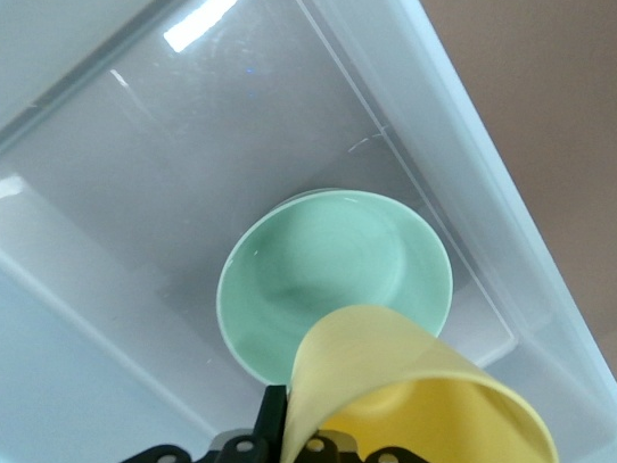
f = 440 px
The spot at pixel (597, 321) vs the spot at pixel (515, 84): is the first one nearer the camera? Return JSON.
=> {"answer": false}
Can you tell if the spot at pixel (329, 109) is more than 0.5 m away from the camera? Return JSON.
=> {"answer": false}
In this picture, how far from the camera is the spot at pixel (375, 366) (meters)? A rough figure will do. Return JSON.
=> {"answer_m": 0.14}
Camera-to-spot at pixel (493, 1) range (meters)? A rough figure will do. Return JSON.
=> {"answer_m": 0.23}
How distant is the spot at pixel (375, 366) from the spot at pixel (597, 321) (meters)? A rough figure will do. Return JSON.
=> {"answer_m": 0.26}
What's the z-distance of the spot at pixel (575, 96) from the camera (meters)? A rough figure will do. Return JSON.
=> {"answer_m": 0.25}
